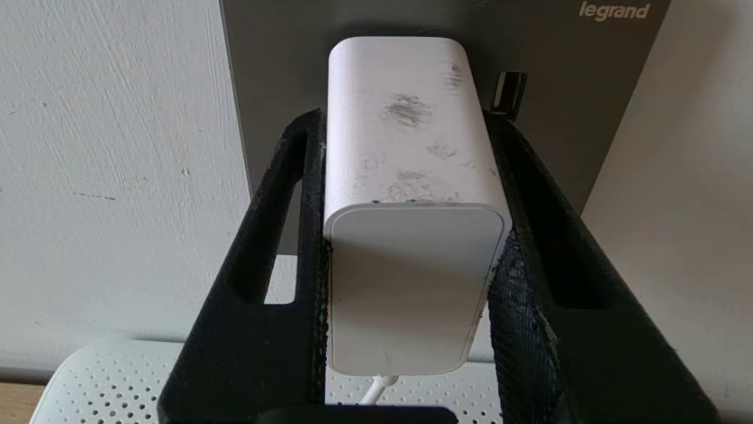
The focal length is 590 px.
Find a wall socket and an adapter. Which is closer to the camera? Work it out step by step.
Wall socket: pixel (582, 83), depth ≈ 11.8 cm
Adapter: pixel (413, 181), depth ≈ 9.1 cm
Comparison: 9.1 < 11.8
Closer to the camera: adapter
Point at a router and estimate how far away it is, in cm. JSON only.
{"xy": [106, 399], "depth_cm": 20.5}
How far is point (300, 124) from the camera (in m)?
0.12
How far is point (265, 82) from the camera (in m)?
0.12
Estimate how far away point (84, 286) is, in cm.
20.0
